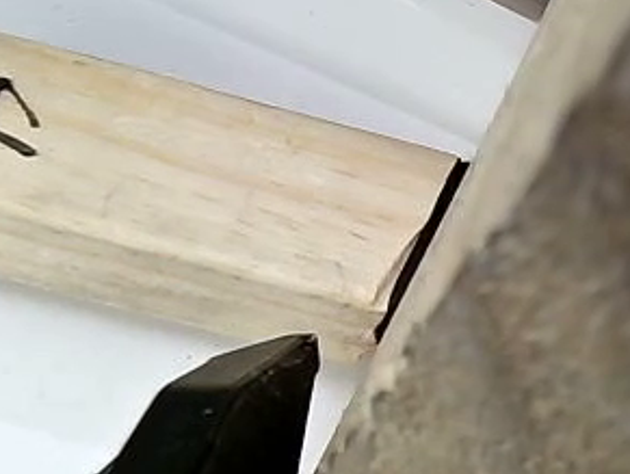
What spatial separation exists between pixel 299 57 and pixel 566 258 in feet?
0.493

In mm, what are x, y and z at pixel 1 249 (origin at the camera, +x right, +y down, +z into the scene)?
(-47, 3, 116)

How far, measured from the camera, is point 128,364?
0.120m

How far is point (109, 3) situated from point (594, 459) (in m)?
0.174

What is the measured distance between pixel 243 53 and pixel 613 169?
152mm

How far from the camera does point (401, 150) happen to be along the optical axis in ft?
0.376

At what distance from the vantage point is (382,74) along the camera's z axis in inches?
7.37

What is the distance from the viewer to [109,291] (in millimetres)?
115

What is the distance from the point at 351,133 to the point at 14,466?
0.075 meters

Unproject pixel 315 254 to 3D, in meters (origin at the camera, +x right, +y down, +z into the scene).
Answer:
(0.000, 0.003, 0.106)

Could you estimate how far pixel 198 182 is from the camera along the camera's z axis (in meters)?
0.113

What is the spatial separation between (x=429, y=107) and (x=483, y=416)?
138 millimetres

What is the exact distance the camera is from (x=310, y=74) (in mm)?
183

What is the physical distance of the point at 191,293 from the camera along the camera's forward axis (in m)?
0.110

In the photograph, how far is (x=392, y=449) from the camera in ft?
0.209

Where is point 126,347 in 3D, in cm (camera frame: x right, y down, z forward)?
(-3.1, 1.9, 12.1)

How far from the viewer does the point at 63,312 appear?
12.5cm

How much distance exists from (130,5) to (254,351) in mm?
134
